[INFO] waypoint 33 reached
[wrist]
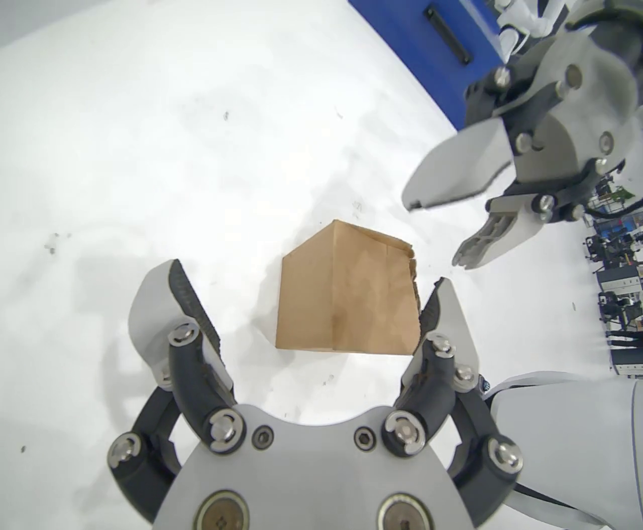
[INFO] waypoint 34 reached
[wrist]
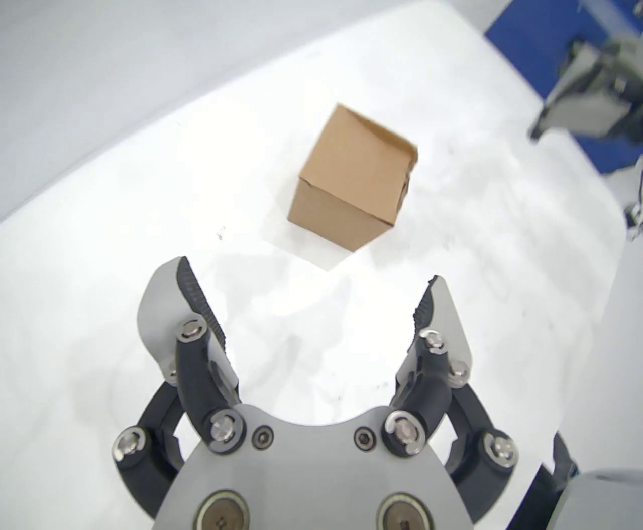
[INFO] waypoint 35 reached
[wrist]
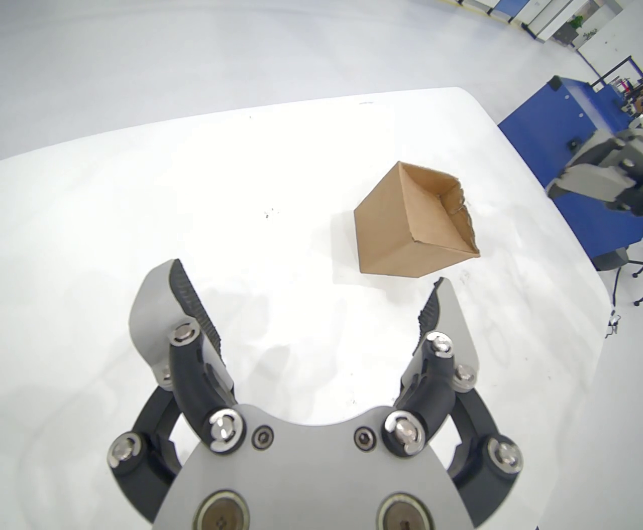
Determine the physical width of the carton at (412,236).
About 0.112 meters.
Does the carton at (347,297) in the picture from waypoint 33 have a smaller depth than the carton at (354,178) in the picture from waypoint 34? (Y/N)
Y.
